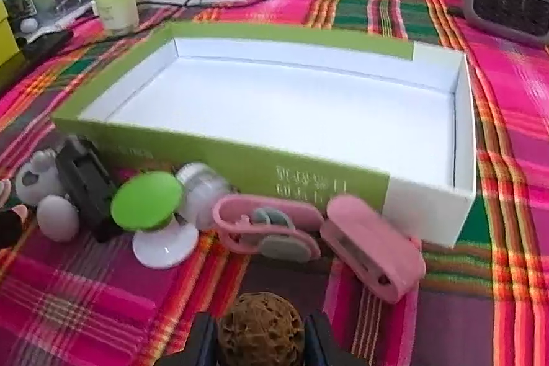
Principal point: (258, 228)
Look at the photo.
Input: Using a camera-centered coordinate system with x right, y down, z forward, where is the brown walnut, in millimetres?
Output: (1, 32, 101)
